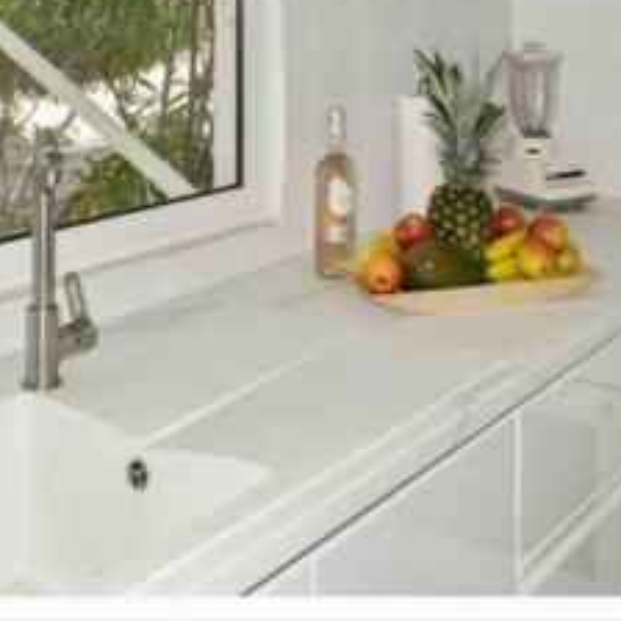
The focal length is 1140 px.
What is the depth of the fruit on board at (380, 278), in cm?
187.2
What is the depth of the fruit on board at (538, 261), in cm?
189.6
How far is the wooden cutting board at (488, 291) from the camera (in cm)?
186.0
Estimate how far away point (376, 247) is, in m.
1.927
